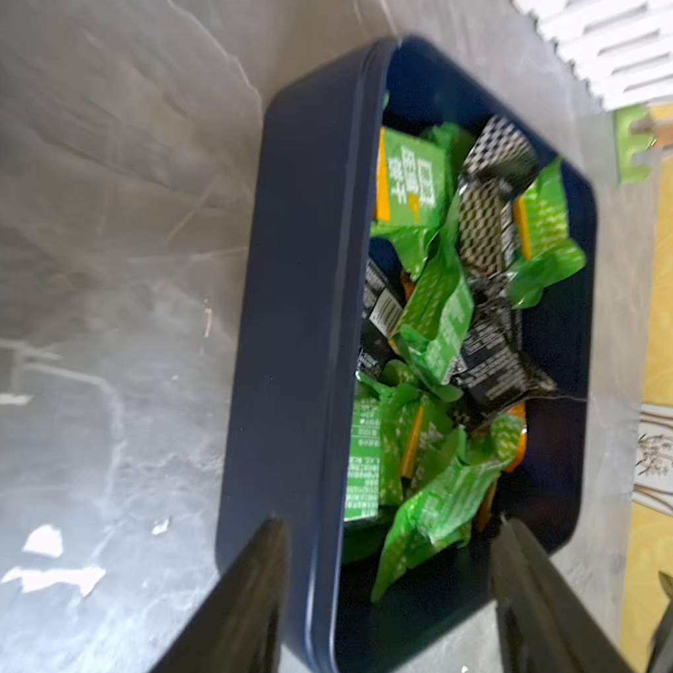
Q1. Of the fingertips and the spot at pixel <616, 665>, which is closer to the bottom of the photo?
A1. The spot at pixel <616, 665>.

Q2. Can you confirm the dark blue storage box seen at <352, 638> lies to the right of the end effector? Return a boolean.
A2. False

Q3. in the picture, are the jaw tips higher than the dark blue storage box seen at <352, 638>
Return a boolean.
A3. True.

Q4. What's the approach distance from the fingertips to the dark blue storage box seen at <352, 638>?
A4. Around 1.9 cm.

